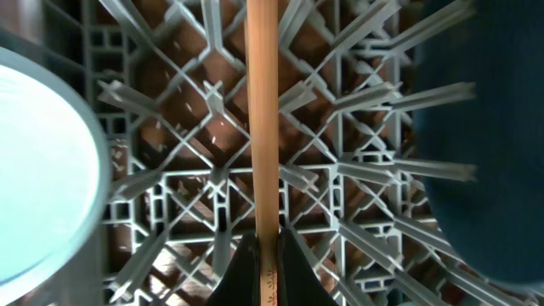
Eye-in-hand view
| point (485,265) distance to camera | 15.0 centimeters |
| farther object (point (384,93) | point (206,147)) | Point (206,147) |
| sensor-to-point (378,44) distance | 24.0 centimeters |
| point (206,147)–point (348,38) distance | 14.7 centimeters |
| point (378,44)–point (384,93) distance | 9.0 centimeters |
